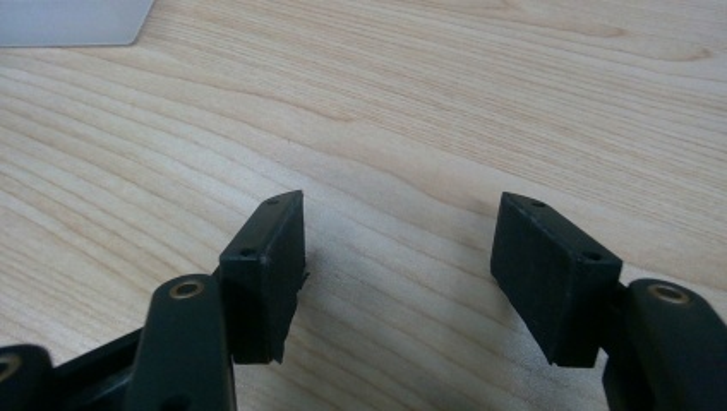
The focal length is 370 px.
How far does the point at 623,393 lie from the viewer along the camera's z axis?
0.062 m

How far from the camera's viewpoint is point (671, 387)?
0.154 ft

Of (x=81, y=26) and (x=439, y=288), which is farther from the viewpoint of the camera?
(x=81, y=26)

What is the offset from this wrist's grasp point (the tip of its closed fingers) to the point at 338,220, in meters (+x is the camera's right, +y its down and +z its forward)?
(-0.016, -0.002, 0.003)

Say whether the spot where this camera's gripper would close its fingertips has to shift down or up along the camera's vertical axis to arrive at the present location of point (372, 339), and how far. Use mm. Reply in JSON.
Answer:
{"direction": "down", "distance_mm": 29}

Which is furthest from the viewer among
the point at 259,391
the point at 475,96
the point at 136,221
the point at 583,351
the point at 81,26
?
the point at 81,26

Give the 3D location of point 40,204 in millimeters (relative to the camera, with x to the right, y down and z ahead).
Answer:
(-103, 0, 119)

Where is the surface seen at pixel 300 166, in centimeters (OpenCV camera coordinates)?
(-2.1, -1.3, 12.5)

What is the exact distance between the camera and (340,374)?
9.3 centimetres

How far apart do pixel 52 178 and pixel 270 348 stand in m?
0.108

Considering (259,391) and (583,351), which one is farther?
(259,391)

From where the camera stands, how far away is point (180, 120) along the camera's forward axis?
0.446 ft

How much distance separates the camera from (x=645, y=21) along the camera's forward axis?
6.51 inches

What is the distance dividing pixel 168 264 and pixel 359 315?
5.7 centimetres

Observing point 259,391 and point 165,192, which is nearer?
point 259,391

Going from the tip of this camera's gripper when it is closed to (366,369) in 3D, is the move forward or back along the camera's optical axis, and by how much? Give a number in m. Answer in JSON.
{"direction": "back", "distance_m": 0.018}

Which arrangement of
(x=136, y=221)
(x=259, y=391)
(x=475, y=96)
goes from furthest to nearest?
(x=475, y=96), (x=136, y=221), (x=259, y=391)

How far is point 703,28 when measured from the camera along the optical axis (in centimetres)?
16.3

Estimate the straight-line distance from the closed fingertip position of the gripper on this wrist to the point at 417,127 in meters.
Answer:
0.042

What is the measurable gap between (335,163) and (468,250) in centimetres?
5.2

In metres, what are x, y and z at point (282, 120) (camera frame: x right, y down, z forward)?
(-0.029, -0.031, 0.136)

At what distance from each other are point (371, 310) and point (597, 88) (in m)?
0.124

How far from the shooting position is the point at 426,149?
129 millimetres

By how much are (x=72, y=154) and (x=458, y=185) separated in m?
0.133

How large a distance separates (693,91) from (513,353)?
130 millimetres

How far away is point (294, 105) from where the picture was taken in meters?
0.139

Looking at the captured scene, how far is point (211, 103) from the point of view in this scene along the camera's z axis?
0.460ft
